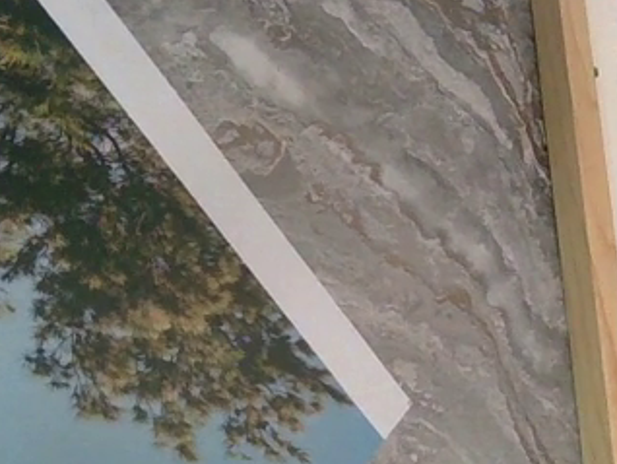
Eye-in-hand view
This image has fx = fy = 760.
Estimate the camera's range to the surface at (x=579, y=323). I need it in cm.
27 centimeters

What is the depth value of the surface at (x=524, y=144) (cm)?
28 centimeters

In the actual world, the surface at (x=579, y=323) is how far from the surface at (x=340, y=311) (cm)?
10 centimeters

depth from camera for the surface at (x=183, y=57)
I need it in cm.
22 centimeters

how about the surface at (x=338, y=463), is it farther than 10 centimeters from the camera
yes

Let me check the distance from the surface at (x=105, y=187) to the surface at (x=8, y=76). I need it in cm.
4 centimeters

So how far away from us is the surface at (x=105, y=187) in this picture (cm)?
20 centimeters

